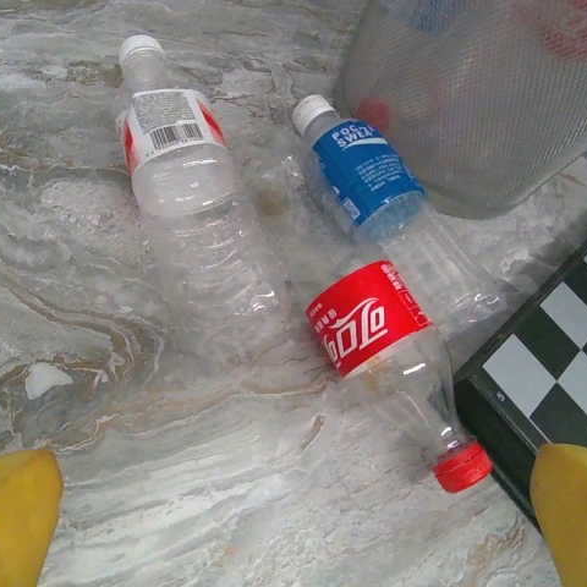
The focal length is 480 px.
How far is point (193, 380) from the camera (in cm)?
27.1
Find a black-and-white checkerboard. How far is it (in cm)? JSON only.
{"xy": [581, 372], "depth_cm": 31.5}
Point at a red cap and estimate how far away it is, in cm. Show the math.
Location: (465, 467)
Edges: (440, 482), (487, 455)
Size in pixels = sqrt((487 - 440)^2 + (482 - 455)^2) = 54 px
Physical size ≈ 2.9 cm
Depth = focal length * physical size / size in pixels = 480 * 2.9 / 54 = 25.8 cm
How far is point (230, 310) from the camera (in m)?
0.30
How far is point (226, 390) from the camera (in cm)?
27.4
